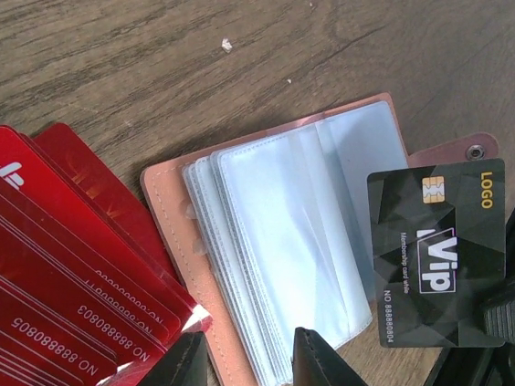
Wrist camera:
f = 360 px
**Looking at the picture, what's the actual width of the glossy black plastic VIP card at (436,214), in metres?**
The glossy black plastic VIP card at (436,214) is roughly 0.054 m across.

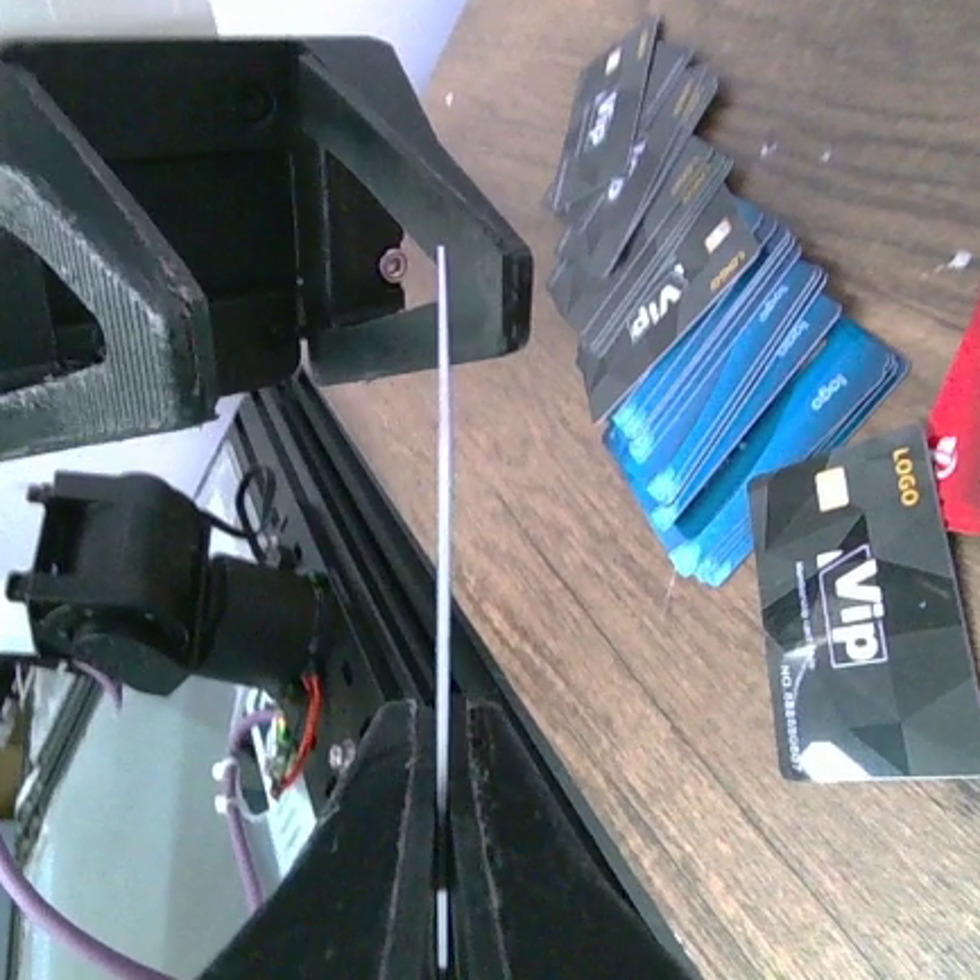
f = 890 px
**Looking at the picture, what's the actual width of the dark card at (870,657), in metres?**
The dark card at (870,657) is roughly 0.052 m across.

